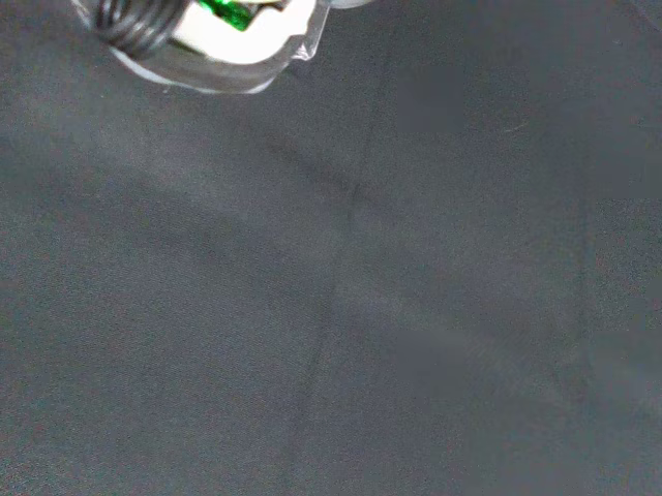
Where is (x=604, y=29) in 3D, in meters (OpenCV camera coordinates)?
(0.253, -0.206, 0.597)

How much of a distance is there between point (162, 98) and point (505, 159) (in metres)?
0.26

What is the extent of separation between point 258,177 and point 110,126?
79mm

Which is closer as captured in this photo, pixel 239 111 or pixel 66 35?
pixel 66 35

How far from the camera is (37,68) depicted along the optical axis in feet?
0.95

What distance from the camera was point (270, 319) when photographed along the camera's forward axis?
327 mm

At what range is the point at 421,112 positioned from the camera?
16.87 inches

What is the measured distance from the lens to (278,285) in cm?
33.5

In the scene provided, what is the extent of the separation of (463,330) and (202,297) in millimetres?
178

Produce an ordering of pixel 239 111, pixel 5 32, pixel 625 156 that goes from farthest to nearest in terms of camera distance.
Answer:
pixel 625 156, pixel 239 111, pixel 5 32

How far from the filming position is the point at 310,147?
0.37m

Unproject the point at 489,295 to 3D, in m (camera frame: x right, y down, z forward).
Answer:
(0.105, 0.031, 0.425)

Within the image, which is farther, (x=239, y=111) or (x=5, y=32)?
(x=239, y=111)

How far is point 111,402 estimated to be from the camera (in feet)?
0.90

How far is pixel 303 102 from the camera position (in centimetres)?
37.2

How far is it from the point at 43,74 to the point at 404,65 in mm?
232

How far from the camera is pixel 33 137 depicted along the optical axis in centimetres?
28.1

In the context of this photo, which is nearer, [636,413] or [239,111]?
[239,111]

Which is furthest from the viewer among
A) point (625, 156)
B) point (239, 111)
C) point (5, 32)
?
point (625, 156)

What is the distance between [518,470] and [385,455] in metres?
0.11

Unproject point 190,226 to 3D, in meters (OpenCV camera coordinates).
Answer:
(-0.071, -0.011, 0.314)

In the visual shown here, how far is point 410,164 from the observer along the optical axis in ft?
1.35

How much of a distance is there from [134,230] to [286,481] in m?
0.14
